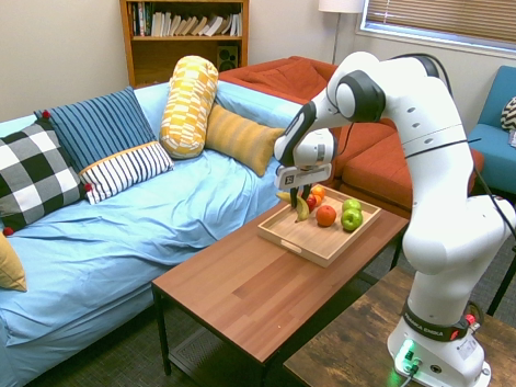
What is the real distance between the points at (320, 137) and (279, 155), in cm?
12.4
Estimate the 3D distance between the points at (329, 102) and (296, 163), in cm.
23.1
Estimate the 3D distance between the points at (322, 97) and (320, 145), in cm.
18.7
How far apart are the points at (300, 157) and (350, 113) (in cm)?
22.4
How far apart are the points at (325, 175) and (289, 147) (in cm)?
30.8
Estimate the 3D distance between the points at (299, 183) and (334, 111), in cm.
40.7
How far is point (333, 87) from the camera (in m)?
1.018
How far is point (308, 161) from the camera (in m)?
1.225
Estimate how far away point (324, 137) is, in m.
1.220
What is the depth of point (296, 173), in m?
1.383
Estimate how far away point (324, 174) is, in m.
1.436
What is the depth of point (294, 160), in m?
1.208
